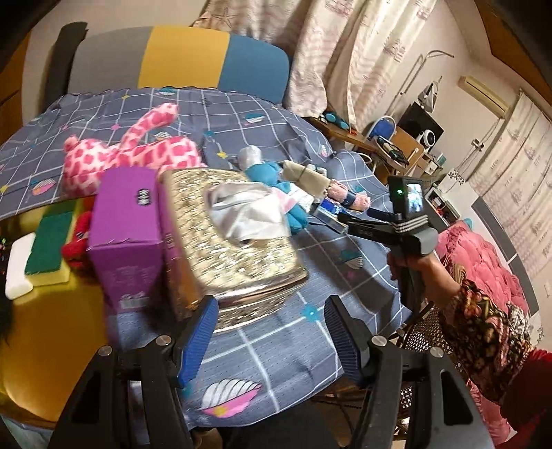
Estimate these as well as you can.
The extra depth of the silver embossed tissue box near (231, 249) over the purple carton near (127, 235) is 4 centimetres.
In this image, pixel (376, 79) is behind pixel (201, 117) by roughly 47 centimetres.
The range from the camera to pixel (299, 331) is 25 centimetres.
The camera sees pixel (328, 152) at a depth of 79 centimetres.
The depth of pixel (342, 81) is 96 centimetres.
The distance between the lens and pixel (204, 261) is 15 centimetres.
